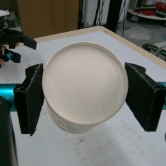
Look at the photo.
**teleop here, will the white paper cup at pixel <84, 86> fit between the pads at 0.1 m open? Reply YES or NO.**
YES

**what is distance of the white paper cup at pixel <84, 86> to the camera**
The white paper cup at pixel <84, 86> sits about 9.7 cm away.

